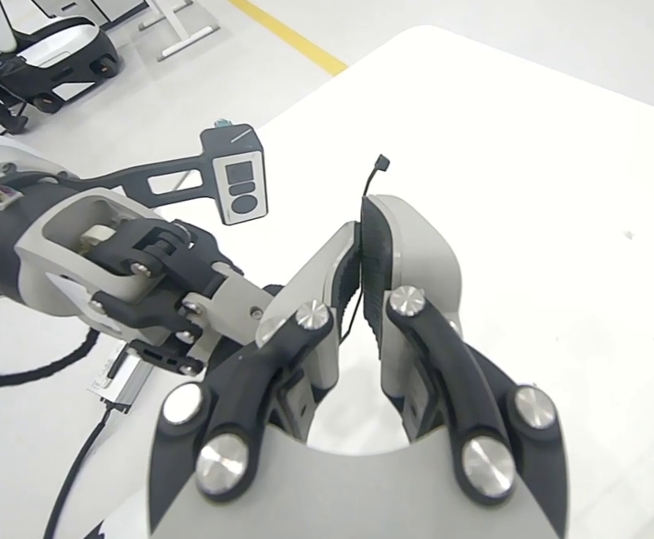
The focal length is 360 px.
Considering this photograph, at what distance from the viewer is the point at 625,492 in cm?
26.9

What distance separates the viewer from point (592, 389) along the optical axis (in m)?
0.30

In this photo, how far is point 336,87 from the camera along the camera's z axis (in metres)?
0.59

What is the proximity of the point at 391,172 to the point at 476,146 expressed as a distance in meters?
0.12

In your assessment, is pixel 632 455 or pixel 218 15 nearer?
pixel 632 455

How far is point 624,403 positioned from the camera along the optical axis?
0.941ft

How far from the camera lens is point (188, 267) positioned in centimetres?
15.3

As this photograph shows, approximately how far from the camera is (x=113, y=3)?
2.97m

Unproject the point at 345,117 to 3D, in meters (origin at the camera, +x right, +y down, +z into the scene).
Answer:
(0.033, -0.256, 0.552)

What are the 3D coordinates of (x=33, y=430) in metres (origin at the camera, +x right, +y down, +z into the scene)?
(-0.982, 0.521, 1.403)

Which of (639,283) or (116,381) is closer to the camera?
(639,283)

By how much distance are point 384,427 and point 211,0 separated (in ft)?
11.57

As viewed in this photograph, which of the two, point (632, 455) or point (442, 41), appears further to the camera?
point (442, 41)

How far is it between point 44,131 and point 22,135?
0.23m

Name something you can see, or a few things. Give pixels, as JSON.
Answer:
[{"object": "thin black zip tie", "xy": [383, 165]}]

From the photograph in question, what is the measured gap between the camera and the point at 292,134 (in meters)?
0.58

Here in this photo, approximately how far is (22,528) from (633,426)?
162.0cm

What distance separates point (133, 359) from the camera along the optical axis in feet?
4.21
